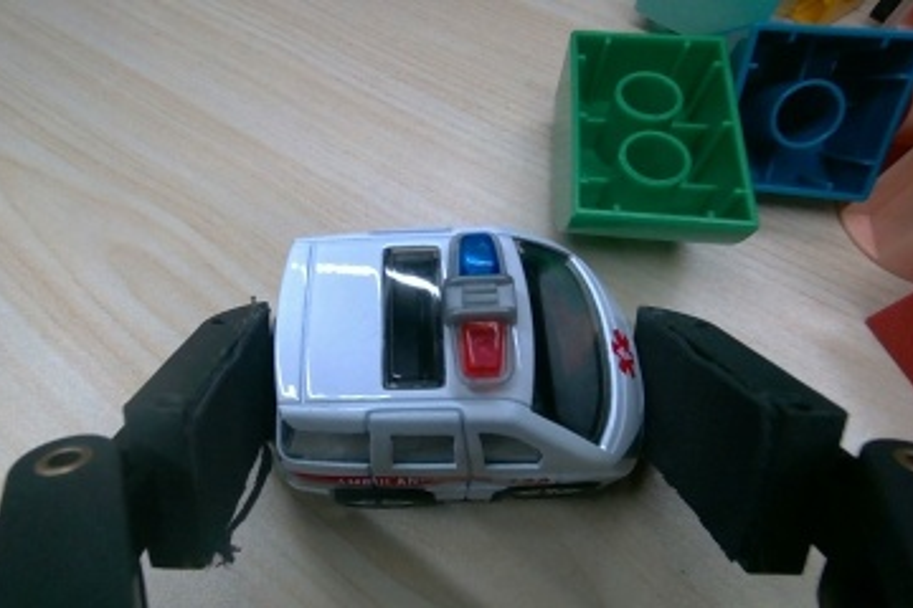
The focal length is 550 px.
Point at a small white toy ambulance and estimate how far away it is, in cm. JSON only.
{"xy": [460, 376], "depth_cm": 7.4}
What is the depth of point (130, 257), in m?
0.128
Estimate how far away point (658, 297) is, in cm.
11.6
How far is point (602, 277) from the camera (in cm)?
11.9
